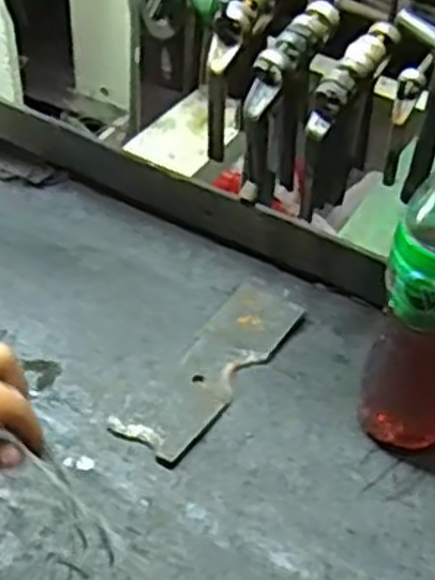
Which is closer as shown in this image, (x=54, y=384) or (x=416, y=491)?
(x=416, y=491)

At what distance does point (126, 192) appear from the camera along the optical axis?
35.29 inches

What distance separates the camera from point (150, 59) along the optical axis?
1.361 meters

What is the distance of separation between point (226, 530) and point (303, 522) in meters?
0.060

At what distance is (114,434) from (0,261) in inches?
9.77

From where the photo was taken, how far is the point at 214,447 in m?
0.675

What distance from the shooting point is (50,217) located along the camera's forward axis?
883 millimetres

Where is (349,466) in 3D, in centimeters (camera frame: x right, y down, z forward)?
(10.7, 14.3, 66.8)

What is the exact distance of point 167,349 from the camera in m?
0.760

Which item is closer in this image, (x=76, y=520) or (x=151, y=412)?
(x=76, y=520)

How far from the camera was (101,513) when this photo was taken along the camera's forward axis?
631 millimetres

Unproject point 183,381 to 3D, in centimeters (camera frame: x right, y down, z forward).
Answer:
(-2.9, 7.9, 72.5)

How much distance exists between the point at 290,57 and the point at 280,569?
35.8 centimetres

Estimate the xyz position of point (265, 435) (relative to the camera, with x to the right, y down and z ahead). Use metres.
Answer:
(0.040, 0.120, 0.686)

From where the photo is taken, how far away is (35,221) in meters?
0.879

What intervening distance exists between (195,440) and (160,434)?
29 millimetres

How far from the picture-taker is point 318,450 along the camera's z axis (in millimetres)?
678

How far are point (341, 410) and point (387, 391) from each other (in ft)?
0.245

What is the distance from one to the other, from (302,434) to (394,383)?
0.097 metres

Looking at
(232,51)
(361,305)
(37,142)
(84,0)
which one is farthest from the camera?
(84,0)

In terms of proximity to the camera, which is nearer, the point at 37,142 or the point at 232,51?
the point at 232,51

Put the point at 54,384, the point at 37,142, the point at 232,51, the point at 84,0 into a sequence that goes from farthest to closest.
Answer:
the point at 84,0 > the point at 37,142 > the point at 54,384 > the point at 232,51

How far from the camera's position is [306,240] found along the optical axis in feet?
2.690
